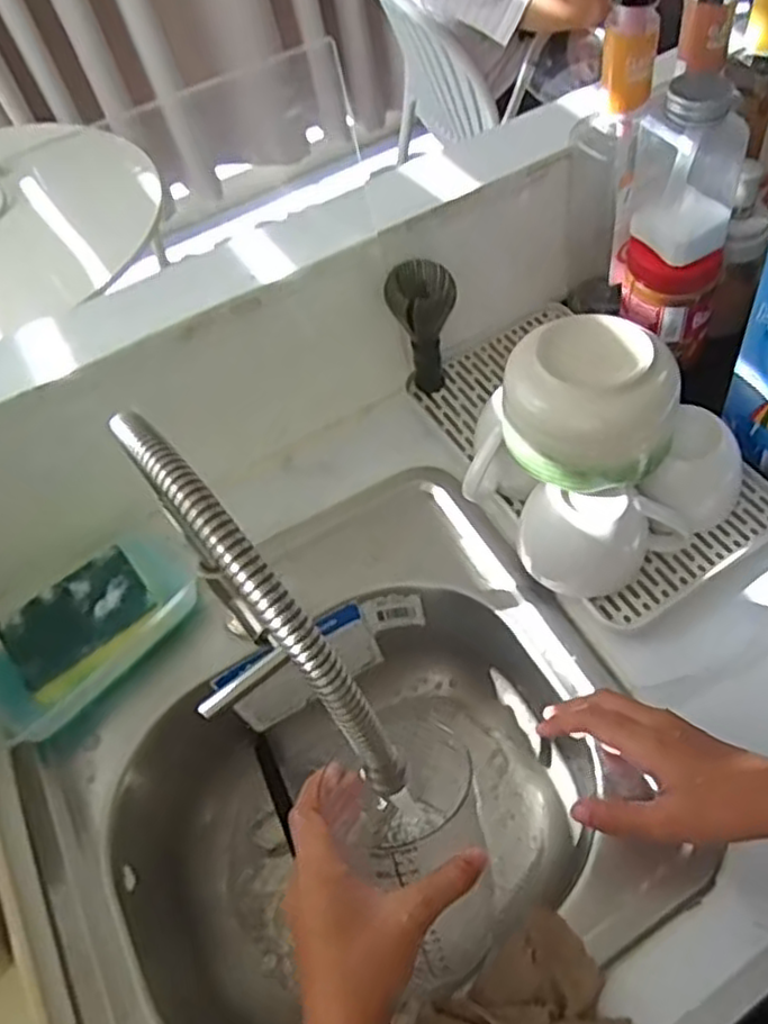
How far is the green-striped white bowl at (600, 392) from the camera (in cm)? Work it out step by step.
Opposite edges: (497, 397), (680, 397)
Actual size: about 12.6 cm
Size in pixels = 680 - 497 = 183 px
Focal length: about 760 px
Distance from the camera = focal length * actual size / size in pixels = 760 * 12.6 / 183 = 52.3 cm
